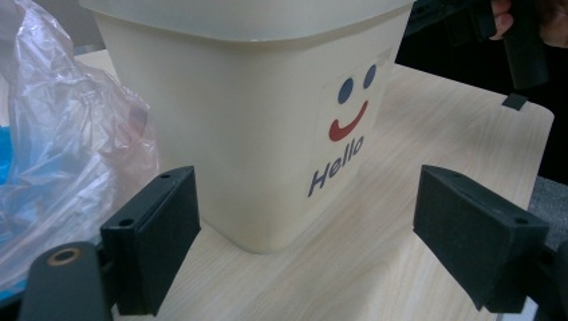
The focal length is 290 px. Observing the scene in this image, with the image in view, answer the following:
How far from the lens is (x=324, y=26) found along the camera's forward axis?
0.352ft

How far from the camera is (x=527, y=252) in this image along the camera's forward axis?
0.209 feet

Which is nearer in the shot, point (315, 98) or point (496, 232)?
point (496, 232)

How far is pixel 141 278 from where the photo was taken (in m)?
0.066

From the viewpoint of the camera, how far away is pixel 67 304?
48 mm

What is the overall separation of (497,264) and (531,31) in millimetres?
264

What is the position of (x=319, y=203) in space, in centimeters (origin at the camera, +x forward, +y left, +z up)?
(20.9, -2.5, -3.1)

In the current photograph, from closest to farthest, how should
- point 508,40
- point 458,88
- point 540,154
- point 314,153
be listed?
1. point 314,153
2. point 508,40
3. point 540,154
4. point 458,88

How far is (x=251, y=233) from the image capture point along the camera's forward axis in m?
0.181

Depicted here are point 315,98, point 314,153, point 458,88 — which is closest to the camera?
point 315,98

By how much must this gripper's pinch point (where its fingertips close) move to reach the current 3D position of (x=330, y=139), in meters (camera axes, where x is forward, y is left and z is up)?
(0.054, -0.017, 0.020)

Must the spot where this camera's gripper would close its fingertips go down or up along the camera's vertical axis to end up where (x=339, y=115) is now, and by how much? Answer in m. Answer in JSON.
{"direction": "up", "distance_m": 0.032}

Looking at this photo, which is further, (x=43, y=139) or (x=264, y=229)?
(x=264, y=229)

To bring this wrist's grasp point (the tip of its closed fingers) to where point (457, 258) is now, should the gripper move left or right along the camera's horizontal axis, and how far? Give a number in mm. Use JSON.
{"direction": "right", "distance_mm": 38}

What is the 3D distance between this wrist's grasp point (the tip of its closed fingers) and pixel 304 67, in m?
0.045

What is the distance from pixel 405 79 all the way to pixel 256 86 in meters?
0.385

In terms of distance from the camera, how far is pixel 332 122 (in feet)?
0.520

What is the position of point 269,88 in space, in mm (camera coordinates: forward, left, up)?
(114, 6, 28)

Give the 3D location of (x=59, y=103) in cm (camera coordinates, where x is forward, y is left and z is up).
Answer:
(10.3, 8.0, 2.0)

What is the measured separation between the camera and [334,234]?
0.688 feet

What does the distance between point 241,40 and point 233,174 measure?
7.4 centimetres

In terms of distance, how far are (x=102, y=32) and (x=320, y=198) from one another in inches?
6.67

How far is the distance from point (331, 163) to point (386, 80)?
0.071 metres

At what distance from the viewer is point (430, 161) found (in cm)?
28.1

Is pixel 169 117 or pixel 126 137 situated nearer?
pixel 126 137

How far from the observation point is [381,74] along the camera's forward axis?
18.4 centimetres
